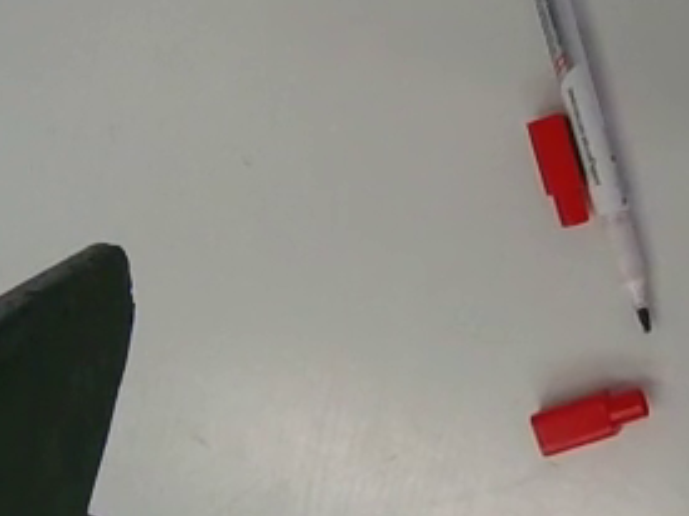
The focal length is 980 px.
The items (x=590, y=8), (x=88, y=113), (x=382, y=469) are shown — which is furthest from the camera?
(x=88, y=113)

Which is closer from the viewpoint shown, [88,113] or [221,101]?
[221,101]

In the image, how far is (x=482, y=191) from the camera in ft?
1.03

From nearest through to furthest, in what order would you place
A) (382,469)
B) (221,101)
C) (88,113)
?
(382,469) < (221,101) < (88,113)

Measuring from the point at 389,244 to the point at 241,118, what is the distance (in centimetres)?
7.2

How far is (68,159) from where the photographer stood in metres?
0.39

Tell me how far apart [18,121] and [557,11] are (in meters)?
0.22

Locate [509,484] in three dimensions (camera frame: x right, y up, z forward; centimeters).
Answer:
(5.2, -7.0, 31.2)

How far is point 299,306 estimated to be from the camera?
342mm

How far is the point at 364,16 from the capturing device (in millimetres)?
329

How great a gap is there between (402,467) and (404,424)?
0.045 feet

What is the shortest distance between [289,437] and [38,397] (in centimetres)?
23.0

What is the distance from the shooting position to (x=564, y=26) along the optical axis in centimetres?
29.4

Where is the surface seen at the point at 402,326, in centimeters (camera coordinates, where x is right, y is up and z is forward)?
(1.9, -2.2, 32.6)

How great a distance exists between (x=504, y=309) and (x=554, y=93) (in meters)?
0.07

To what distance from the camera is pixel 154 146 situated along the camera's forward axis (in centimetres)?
36.7

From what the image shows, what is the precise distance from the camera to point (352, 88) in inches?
13.06

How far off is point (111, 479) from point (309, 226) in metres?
0.12

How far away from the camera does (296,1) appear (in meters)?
0.34

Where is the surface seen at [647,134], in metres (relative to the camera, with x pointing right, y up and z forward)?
(0.092, 0.038, 0.289)

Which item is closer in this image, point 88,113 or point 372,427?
point 372,427

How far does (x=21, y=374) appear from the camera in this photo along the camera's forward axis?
0.380ft

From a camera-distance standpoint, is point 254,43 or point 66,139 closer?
point 254,43
